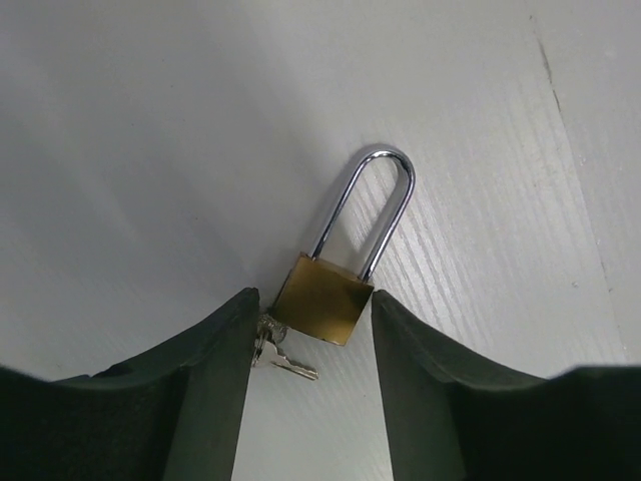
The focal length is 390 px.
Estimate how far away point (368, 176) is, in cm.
13.9
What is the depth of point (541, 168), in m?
0.145
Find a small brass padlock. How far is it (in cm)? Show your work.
Pixel: (322, 301)
Edge pixels: (305, 333), (399, 150)
Size in the image = √((399 - 305)² + (333 - 150)²) = 206 px
Real size ≈ 7.4 cm
Distance = focal length · real size / size in the image = 390 · 7.4 / 206 = 14.0 cm
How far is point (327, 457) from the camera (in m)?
0.174
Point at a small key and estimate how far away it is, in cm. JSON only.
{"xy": [272, 356], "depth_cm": 15.6}
